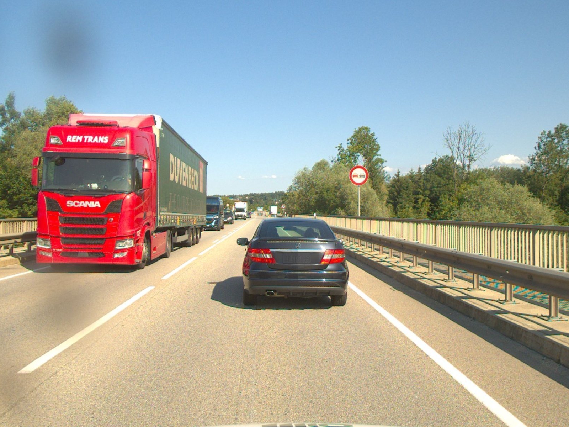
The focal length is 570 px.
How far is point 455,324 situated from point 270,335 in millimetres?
2584

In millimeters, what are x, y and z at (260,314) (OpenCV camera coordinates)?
(-365, 1424, 8526)

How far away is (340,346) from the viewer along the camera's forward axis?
6.55m

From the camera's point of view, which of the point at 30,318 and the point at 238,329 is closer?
the point at 238,329

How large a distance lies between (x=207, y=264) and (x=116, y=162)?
3.74 metres

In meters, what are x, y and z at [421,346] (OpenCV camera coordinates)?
(1.55, 1.43, 6.49)

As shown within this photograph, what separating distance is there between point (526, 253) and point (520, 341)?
4050mm

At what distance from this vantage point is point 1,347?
6.41m

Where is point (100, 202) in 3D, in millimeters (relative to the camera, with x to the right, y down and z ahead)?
(-4475, -262, 13910)

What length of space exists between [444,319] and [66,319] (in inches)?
211

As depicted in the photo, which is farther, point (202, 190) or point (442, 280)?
point (202, 190)

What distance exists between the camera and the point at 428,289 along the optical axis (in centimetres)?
1075

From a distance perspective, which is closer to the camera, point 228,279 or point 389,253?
point 228,279

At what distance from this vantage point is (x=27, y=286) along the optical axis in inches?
453

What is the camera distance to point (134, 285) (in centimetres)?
1165

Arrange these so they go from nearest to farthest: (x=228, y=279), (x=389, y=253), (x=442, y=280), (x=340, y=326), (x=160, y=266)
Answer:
(x=340, y=326) → (x=442, y=280) → (x=228, y=279) → (x=160, y=266) → (x=389, y=253)

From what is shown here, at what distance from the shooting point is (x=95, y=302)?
31.0ft

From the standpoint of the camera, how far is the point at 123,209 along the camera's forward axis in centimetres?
1386

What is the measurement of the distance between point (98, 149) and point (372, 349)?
9.95 meters

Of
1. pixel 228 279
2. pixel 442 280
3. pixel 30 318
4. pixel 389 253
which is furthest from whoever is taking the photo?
pixel 389 253

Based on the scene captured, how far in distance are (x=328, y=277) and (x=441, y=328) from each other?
1.65 metres

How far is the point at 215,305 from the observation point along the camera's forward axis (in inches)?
368

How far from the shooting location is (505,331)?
7342mm
